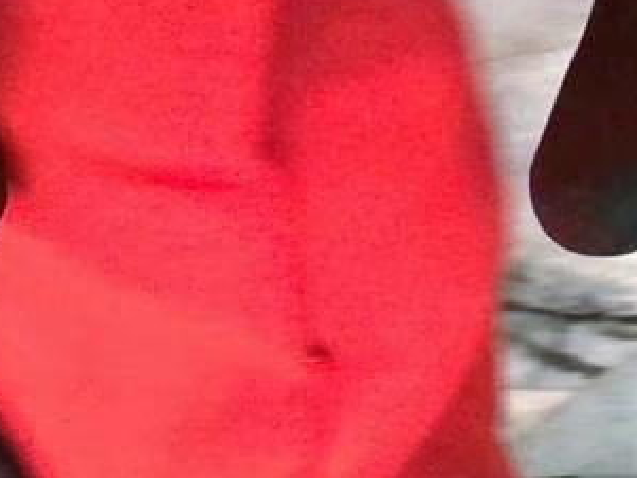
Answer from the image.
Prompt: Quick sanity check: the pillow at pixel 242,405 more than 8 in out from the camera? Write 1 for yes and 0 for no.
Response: 0

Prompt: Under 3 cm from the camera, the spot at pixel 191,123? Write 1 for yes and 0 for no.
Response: 0

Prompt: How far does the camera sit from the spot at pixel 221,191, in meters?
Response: 0.085

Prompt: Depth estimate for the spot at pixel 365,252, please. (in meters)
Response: 0.096

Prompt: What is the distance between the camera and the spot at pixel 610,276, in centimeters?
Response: 77.0

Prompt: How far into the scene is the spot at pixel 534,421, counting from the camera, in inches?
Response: 34.7

